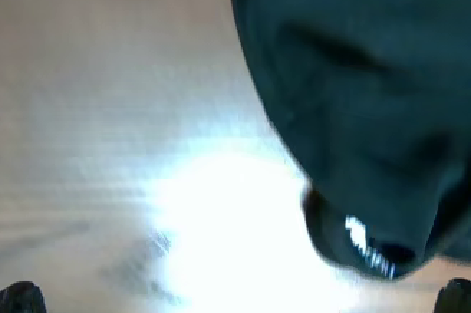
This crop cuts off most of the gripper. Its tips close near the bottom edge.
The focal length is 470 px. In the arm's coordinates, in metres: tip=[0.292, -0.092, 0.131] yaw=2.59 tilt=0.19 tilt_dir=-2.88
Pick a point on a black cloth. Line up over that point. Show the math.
Black cloth: pixel (465, 12)
Spot straight below the gripper: (202, 119)
Error right in the image: about 0.127 m
Error up in the image: about 0.051 m
Image right, in the arm's axes = (cos(yaw), sin(yaw)) = (cos(2.59), sin(2.59)) = (-0.852, 0.524)
Image up, in the arm's axes = (-sin(yaw), cos(yaw)) = (-0.524, -0.852)
Move = error right * image right + error up * image up = 0.127 * (-0.852, 0.524) + 0.051 * (-0.524, -0.852) = (-0.135, 0.023) m
New position = tip + move = (0.292, -0.092) + (-0.135, 0.023) = (0.157, -0.069) m
Distance to move = sqrt((-0.135)^2 + 0.023^2) = 0.137 m
Lined up to begin with (within 0.02 m)? 0.137 >= 0.02, so no
